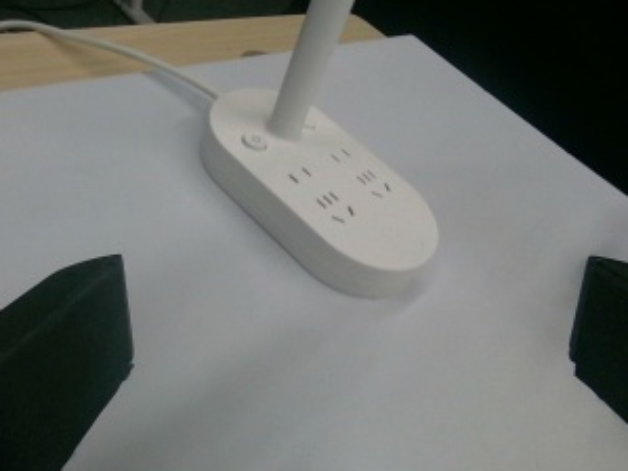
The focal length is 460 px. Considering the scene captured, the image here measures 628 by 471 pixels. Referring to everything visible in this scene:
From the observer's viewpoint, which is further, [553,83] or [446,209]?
[553,83]

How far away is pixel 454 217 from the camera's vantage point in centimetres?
37.2

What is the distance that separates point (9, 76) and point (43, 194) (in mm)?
143

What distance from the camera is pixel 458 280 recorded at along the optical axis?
0.323 metres

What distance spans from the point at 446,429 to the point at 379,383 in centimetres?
4.3

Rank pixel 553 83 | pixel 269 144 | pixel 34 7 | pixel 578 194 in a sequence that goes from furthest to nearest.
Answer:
pixel 34 7, pixel 553 83, pixel 578 194, pixel 269 144

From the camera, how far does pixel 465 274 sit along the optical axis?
0.330 meters

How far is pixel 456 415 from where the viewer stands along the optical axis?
0.824ft

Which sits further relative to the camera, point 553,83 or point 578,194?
point 553,83

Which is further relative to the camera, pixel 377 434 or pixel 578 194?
pixel 578 194

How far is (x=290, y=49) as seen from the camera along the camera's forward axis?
1.672 ft

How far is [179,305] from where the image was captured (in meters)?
0.233

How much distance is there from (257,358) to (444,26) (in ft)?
2.660

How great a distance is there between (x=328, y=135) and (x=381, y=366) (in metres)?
0.164

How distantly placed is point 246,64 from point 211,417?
316mm

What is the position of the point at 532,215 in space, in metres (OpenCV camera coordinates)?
(0.199, -0.018, 0.417)

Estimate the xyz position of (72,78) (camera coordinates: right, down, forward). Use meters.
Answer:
(-0.188, -0.121, 0.351)

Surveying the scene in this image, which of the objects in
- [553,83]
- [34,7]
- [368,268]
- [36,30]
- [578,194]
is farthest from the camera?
[34,7]

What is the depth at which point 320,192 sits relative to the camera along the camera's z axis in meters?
0.283

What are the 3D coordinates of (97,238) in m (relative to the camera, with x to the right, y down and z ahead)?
(-0.115, 0.002, 0.241)

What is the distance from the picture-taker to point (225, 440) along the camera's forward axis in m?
0.200

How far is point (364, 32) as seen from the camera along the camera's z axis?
24.28 inches

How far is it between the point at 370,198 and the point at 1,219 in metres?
0.208
